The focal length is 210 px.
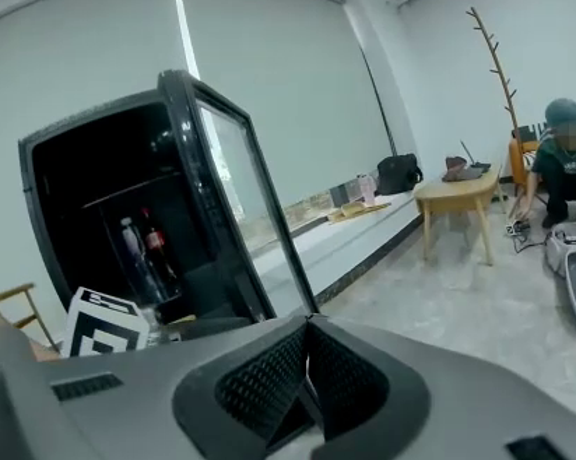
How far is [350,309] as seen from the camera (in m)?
1.13

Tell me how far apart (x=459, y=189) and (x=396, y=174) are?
689mm

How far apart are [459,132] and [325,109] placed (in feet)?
6.69

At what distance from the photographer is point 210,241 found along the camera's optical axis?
411 mm

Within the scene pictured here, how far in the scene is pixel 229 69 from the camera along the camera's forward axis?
1094 millimetres

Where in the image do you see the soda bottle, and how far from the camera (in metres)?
[153, 249], 0.599 metres

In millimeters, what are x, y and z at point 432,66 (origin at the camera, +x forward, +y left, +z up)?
(1865, -1882, 2127)

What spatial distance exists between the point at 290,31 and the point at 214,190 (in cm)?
175.4

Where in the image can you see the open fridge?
[46,174]

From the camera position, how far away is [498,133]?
1.62 metres

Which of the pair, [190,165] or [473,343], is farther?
[473,343]

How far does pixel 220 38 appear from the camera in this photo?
1.03 metres

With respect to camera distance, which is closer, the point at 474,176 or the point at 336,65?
the point at 474,176

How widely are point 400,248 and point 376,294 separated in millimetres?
595

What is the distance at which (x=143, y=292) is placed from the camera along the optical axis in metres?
0.62

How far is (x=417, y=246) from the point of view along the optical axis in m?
1.46

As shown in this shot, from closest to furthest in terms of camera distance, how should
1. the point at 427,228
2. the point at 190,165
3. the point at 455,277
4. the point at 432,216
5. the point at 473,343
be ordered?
the point at 190,165, the point at 473,343, the point at 455,277, the point at 427,228, the point at 432,216

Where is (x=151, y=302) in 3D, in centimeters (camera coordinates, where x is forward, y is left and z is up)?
(63.4, 45.3, -24.8)

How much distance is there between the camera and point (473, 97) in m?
1.67
